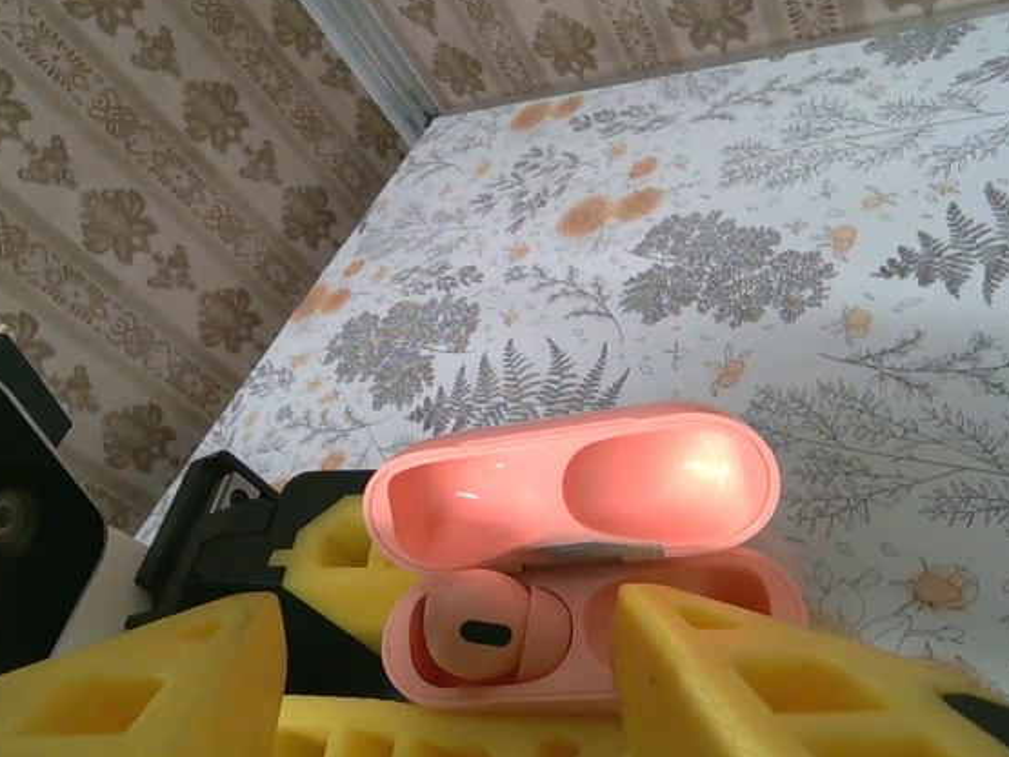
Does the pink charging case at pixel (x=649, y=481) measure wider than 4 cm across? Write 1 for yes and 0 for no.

0

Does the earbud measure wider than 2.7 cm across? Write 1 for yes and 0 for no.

0

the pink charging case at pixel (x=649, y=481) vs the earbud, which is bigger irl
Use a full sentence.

Taking the pink charging case at pixel (x=649, y=481) and the earbud at their real sizes, the bigger is the pink charging case.

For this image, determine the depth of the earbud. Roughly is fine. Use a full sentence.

The estimated depth of the earbud from the camera is 10 cm.

